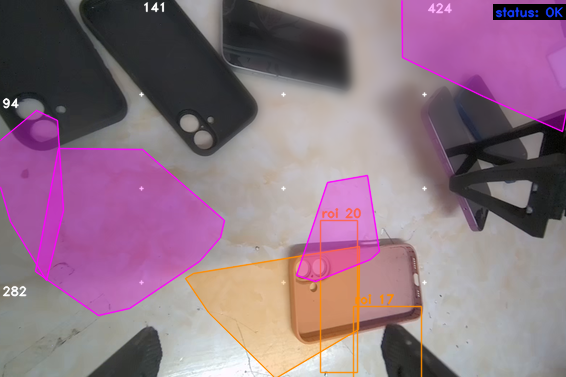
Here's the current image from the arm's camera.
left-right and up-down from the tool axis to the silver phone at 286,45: Right by 2.1 centimeters, up by 11.4 centimeters.
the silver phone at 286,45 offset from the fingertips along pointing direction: 23.0 centimeters.
